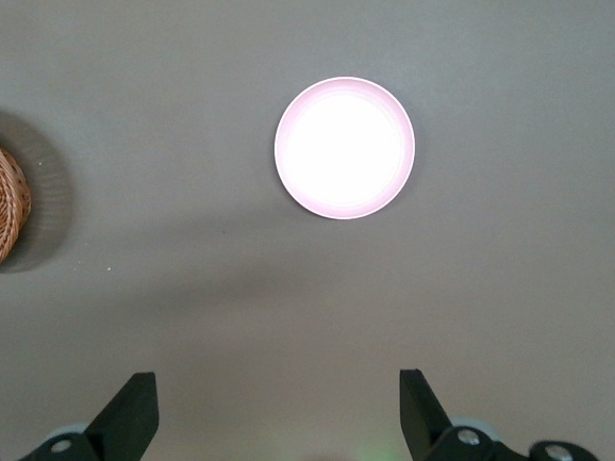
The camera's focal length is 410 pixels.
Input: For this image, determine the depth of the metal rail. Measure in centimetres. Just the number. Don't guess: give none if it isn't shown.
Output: none
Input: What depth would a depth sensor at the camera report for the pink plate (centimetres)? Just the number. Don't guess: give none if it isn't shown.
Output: 59.5
